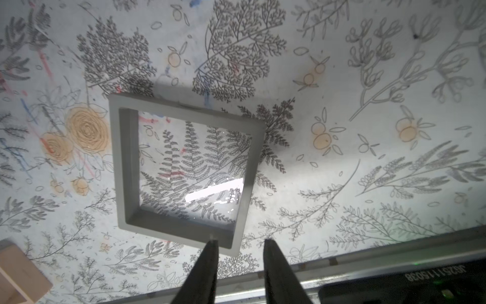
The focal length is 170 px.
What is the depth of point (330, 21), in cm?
10.7
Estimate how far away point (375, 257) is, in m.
0.157
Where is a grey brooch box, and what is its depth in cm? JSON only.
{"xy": [139, 221], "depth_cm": 15.4}
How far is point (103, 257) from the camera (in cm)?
19.4
